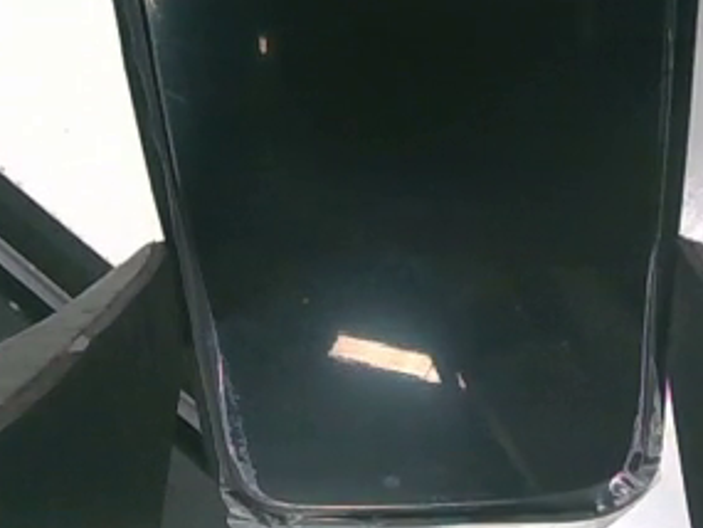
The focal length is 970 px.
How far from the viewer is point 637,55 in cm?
11.9

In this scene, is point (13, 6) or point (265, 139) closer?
point (265, 139)

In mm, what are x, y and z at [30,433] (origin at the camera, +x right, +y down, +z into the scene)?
(-28, 15, 90)

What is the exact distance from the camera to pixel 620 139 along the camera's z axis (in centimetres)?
12.4

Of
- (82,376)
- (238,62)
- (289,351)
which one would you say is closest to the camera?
(82,376)

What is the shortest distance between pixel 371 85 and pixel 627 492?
7.7 cm

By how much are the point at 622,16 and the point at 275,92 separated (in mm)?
46

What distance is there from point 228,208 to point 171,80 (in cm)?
1.9

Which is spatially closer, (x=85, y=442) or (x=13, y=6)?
(x=85, y=442)

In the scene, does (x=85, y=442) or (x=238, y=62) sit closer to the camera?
(x=85, y=442)

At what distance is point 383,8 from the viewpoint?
11.8cm

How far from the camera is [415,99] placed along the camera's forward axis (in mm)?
124

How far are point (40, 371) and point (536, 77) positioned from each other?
0.222ft

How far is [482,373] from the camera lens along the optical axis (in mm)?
144

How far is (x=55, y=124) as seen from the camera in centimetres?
30.0

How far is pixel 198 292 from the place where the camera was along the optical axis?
14.1cm

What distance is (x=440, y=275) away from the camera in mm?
137

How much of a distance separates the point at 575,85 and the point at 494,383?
1.87 inches

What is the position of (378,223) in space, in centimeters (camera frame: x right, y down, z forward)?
(0.4, -0.6, 13.4)

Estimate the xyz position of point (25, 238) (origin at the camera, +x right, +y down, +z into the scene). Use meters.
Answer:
(-0.104, -0.009, 0.321)

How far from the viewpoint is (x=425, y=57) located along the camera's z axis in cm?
12.1

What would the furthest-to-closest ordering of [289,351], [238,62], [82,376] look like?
[289,351] > [238,62] > [82,376]
